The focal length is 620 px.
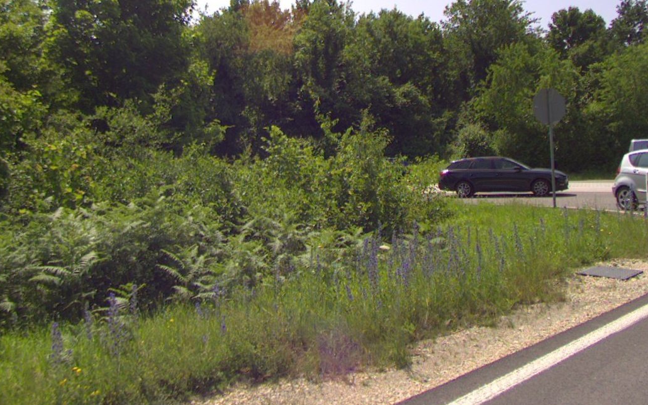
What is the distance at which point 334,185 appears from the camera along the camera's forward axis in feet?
36.4

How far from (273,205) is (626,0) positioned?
219ft

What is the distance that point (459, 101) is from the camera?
64.8 meters

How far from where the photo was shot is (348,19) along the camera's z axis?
46326mm

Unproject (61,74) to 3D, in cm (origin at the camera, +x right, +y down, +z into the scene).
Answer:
(-724, -336, 1634)

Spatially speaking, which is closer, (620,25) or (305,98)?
(305,98)

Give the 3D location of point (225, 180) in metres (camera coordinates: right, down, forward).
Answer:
(-1.66, -0.36, 10.36)

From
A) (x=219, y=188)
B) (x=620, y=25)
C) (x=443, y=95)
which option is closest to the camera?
(x=219, y=188)

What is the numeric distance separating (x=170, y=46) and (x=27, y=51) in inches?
142

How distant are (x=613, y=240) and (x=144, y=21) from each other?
13.2 meters

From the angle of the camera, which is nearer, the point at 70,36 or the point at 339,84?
the point at 70,36

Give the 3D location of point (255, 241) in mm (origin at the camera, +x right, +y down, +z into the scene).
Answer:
(-1057, 576, 9607)

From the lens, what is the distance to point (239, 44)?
40.1 m

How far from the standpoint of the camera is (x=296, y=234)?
946cm

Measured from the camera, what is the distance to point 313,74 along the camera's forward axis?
4554 cm

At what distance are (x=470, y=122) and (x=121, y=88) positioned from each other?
37.2 m

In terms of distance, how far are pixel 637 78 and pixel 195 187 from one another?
135 ft

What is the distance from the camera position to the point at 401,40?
5292 centimetres

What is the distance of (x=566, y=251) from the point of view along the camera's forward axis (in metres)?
8.60

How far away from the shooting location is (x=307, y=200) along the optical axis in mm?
10505

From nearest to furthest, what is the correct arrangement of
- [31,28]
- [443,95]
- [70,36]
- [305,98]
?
[31,28], [70,36], [305,98], [443,95]

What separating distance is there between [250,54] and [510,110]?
1718cm

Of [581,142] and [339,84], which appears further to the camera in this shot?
[339,84]
